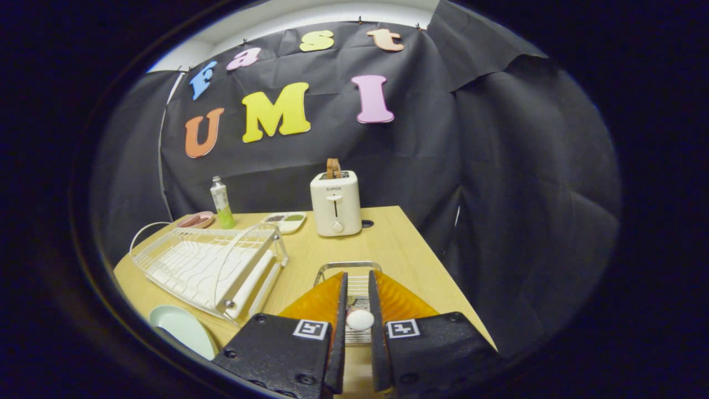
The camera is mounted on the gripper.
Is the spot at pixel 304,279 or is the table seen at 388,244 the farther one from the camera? The table seen at 388,244
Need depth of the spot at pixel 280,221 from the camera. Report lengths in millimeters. About 587 millimeters
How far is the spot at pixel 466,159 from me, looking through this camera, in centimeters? About 73.7 centimeters
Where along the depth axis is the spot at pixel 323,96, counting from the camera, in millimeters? About 668 millimeters
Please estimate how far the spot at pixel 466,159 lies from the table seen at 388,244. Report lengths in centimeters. About 65.9 centimeters
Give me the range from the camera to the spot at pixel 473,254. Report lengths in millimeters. About 690 millimeters
